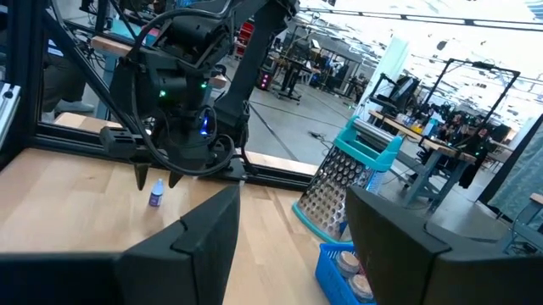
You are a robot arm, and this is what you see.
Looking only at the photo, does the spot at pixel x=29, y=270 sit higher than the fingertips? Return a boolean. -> False
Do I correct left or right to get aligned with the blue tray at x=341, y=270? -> Right
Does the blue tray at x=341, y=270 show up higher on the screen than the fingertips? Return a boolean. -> False
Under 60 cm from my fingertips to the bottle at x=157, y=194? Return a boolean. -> True
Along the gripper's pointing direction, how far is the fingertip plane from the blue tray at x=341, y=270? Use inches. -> Approx. 9.1 in
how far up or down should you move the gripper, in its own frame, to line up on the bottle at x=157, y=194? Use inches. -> 6.9 in down
